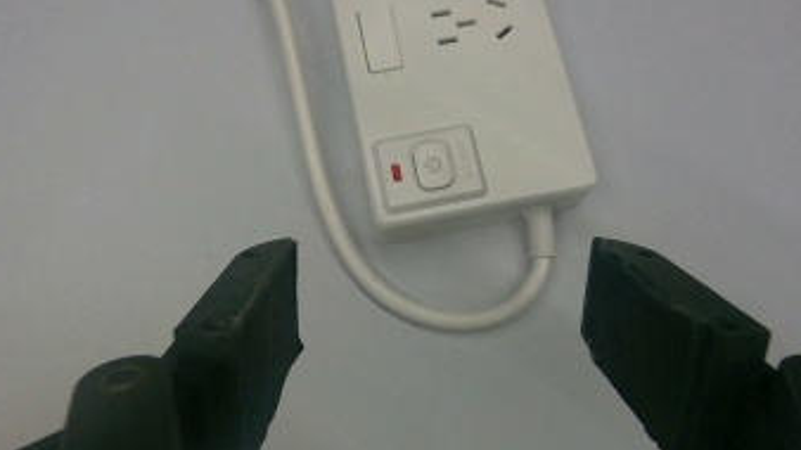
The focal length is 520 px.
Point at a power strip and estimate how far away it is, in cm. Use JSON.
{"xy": [475, 145], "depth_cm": 19.1}
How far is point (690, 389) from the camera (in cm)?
7.0
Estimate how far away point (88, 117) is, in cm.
22.7
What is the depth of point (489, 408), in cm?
19.4
